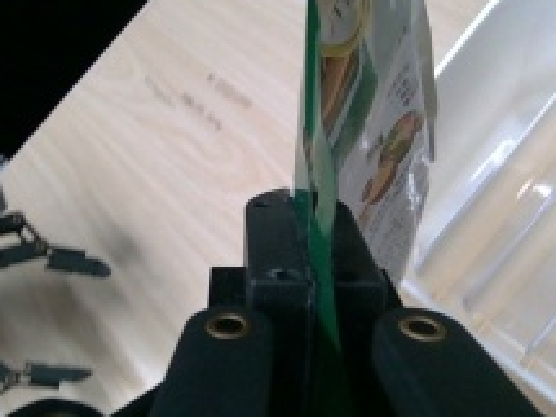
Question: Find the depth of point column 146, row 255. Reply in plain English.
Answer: The camera sees point column 146, row 255 at a depth of 39.2 cm.

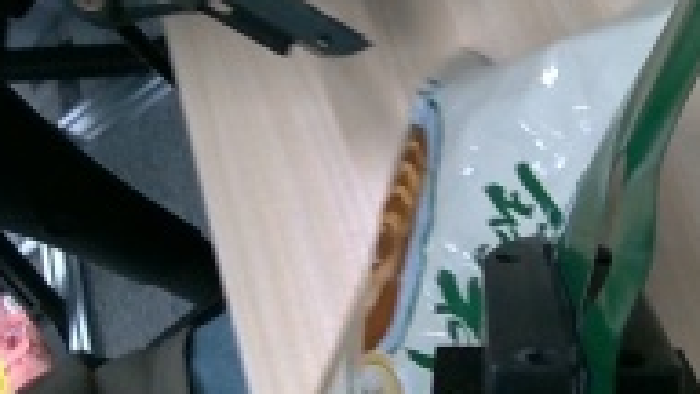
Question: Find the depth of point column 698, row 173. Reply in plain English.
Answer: The camera sees point column 698, row 173 at a depth of 18.3 cm.

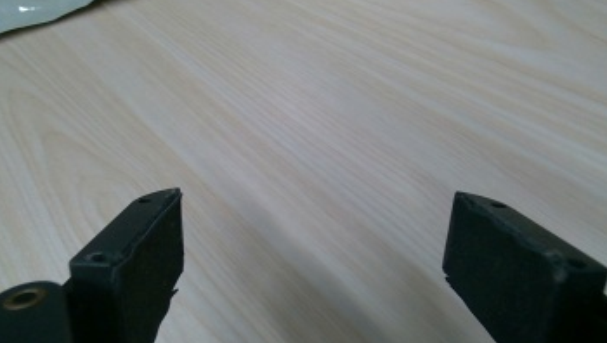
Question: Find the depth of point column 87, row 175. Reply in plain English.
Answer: The camera sees point column 87, row 175 at a depth of 15.9 cm.

